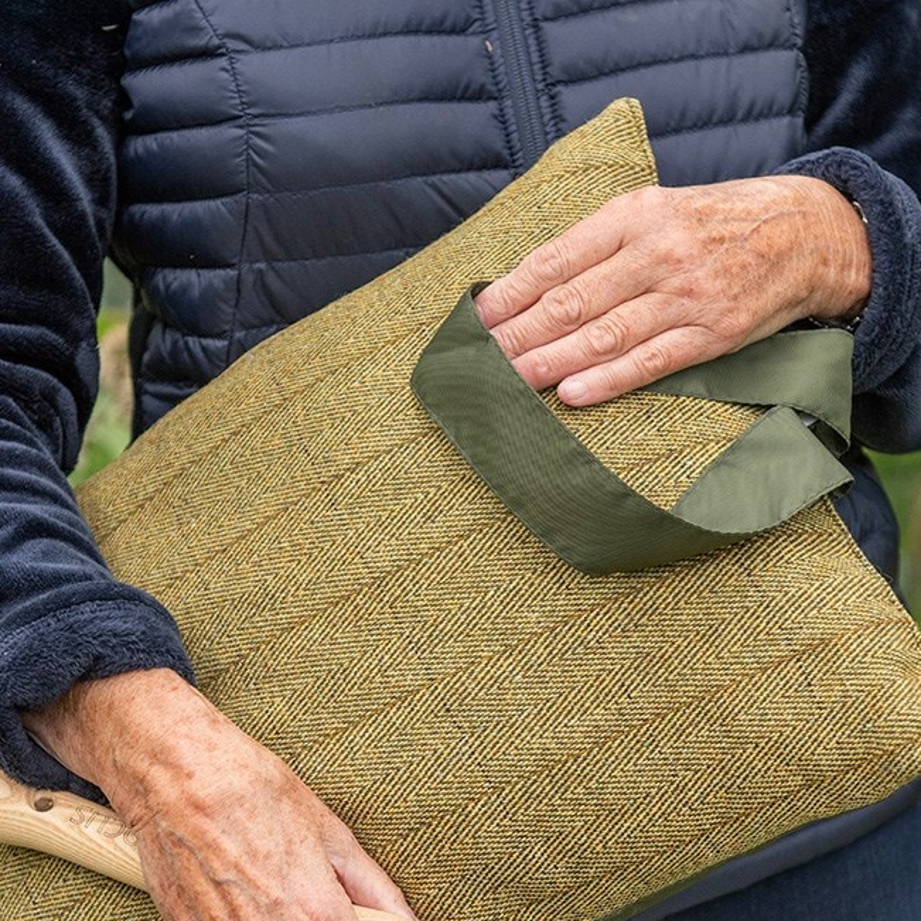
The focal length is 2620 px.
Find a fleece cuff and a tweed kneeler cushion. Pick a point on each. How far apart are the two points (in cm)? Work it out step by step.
Fleece cuff: pixel (887, 255), depth ≈ 90.4 cm
Tweed kneeler cushion: pixel (385, 722), depth ≈ 87.5 cm
Offset across the image ≈ 23.7 cm
Depth offset = 90.4 - 87.5 = 2.9 cm
Straight-line distance = √(offset across the image² + depth offset²) = √(23.7² + 2.9²) = 23.9 cm
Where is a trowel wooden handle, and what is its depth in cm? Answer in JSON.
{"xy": [120, 859], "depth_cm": 88.2}
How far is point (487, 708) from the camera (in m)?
0.871
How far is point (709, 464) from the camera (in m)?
0.861
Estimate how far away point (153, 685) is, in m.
0.862
